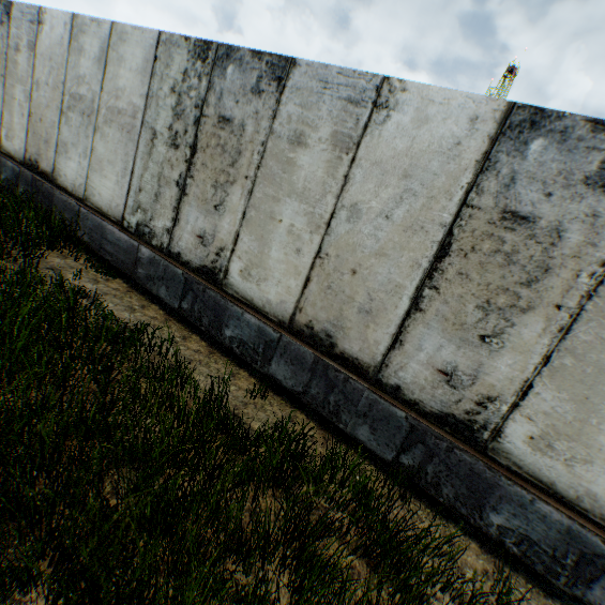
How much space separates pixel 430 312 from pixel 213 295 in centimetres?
294

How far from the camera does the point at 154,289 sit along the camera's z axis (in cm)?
552

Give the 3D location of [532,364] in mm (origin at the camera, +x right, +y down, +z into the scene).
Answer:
(2052, 558, 3037)

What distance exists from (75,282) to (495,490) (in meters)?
6.12

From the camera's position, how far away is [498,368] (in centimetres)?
317

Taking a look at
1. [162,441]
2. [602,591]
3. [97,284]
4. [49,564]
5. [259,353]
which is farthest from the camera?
[97,284]

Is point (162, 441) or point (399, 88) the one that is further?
point (399, 88)

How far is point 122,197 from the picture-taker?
19.1 ft

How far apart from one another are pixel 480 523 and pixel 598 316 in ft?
7.28

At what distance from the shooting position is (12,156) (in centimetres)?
768

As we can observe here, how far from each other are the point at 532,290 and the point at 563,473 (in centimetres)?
164

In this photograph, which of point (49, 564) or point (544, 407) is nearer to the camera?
point (49, 564)

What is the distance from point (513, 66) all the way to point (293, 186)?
80803mm

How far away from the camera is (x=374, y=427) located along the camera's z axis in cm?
380

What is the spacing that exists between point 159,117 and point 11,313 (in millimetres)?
3505

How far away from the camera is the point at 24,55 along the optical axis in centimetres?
706

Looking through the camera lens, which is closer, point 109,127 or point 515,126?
point 515,126

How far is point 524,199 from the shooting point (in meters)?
2.99

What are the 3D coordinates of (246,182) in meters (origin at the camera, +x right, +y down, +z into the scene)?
(-0.72, -1.55, 4.48)

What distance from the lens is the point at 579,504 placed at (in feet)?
9.60

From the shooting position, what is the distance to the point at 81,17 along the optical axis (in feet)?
19.7

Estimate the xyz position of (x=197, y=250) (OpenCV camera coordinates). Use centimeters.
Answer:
(-153, -76, 503)

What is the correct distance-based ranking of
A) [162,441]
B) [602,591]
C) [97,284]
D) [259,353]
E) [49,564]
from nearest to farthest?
[49,564]
[162,441]
[602,591]
[259,353]
[97,284]
